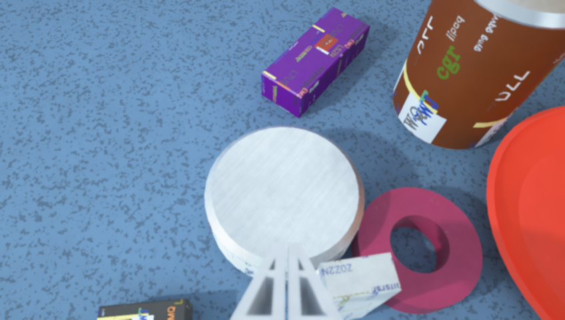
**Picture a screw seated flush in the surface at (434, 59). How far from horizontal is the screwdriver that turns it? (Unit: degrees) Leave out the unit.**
0

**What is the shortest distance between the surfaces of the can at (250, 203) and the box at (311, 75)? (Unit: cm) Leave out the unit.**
2.7

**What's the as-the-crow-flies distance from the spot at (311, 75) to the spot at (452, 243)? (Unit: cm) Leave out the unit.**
13.3

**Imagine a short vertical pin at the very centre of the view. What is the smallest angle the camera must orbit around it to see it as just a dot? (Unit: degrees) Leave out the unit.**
30

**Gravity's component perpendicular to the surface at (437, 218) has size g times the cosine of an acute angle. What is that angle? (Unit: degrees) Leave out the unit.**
1

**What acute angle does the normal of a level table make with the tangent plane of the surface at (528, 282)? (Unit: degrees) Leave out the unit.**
56

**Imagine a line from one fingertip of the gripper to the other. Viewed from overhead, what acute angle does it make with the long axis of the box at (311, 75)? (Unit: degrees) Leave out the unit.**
53

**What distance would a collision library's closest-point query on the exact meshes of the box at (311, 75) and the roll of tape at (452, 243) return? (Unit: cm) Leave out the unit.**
7.8

